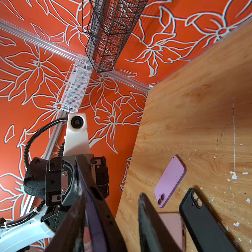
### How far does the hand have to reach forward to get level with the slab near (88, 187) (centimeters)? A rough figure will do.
3cm.

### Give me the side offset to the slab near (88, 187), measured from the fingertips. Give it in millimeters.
Left 19mm.

